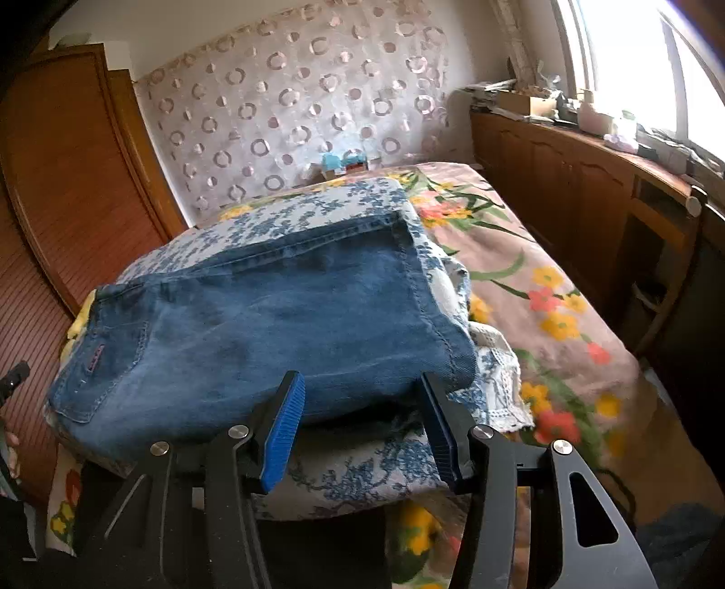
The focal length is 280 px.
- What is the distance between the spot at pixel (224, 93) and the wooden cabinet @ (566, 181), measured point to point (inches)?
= 90.3
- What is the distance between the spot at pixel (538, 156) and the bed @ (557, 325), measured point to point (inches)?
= 49.0
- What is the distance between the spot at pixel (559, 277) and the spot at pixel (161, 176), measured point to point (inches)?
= 104.7
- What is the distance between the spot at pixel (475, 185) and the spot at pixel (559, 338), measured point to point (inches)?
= 31.4
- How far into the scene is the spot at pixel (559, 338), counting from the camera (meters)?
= 0.406
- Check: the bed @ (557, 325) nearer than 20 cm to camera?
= no
